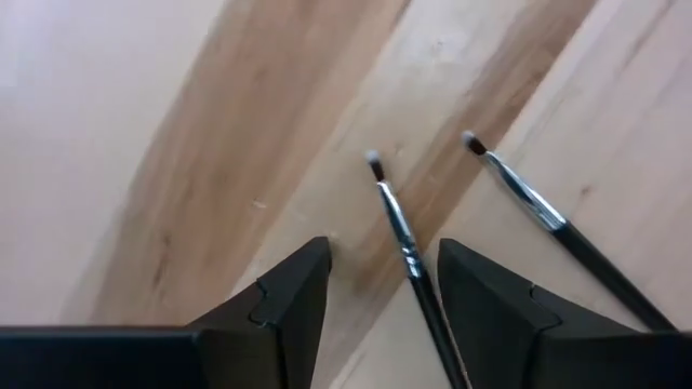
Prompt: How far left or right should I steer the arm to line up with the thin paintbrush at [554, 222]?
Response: 45 millimetres to the right

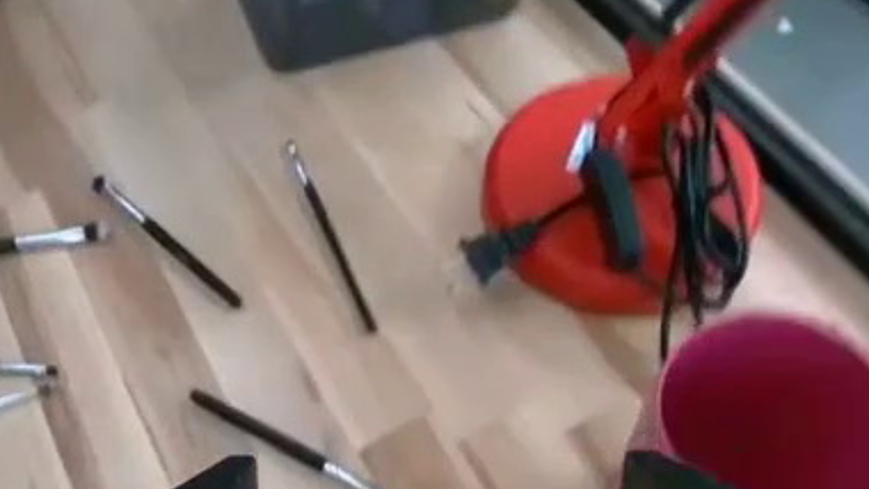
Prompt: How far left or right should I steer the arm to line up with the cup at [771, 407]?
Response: 132 millimetres to the right

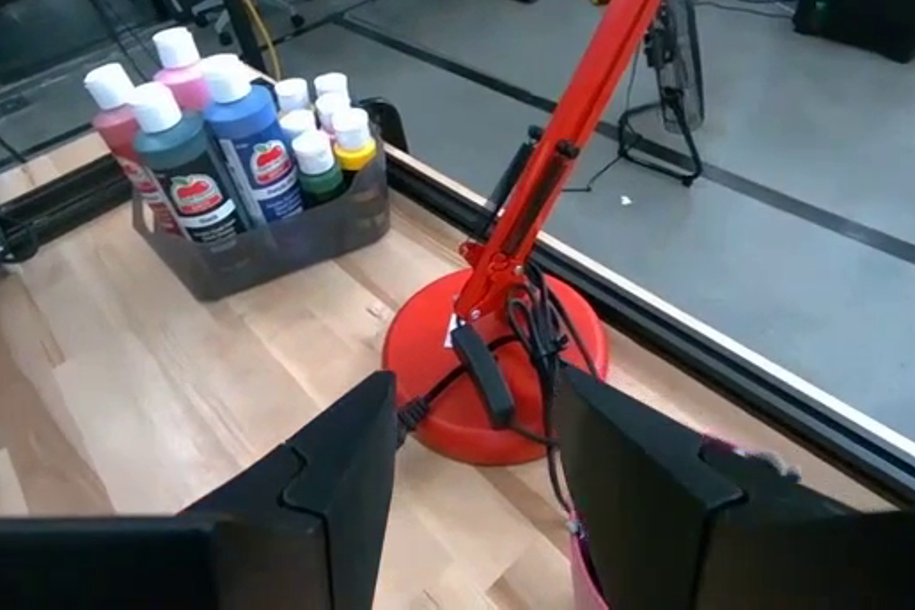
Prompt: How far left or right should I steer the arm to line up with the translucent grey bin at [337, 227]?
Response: 86 millimetres to the left

